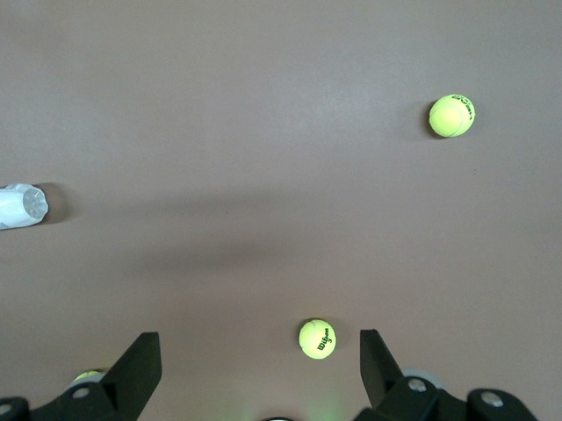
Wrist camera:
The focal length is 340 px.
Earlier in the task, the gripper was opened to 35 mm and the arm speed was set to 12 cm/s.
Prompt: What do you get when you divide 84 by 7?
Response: Twelve

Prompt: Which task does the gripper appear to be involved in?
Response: Probably picking up objects

Prompt: How far back from the lens is the tennis ball near (317, 338)? [mm] Roughly is fine. Use a full sentence.
Response: The tennis ball near (317, 338) has a depth from the camera of 612mm.

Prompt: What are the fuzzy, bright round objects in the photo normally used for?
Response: Playing tennis

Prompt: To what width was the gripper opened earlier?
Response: The gripper was opened to 35 mm.

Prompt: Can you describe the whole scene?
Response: Two yellow-green tennis balls rest on a plain grey-brown surface, and a whitish, rounded object pokes in from the left edge. Two black gripper fingers reach in from the bottom corners, with something yellowish partly hidden behind the left one.

Prompt: More than 330mm between the camera and the point at (413, 334)? Answer yes or no.
Response: Yes

Prompt: is the spot near (21, 206) closer than 250mm to the camera
Answer yes or no.
Response: No

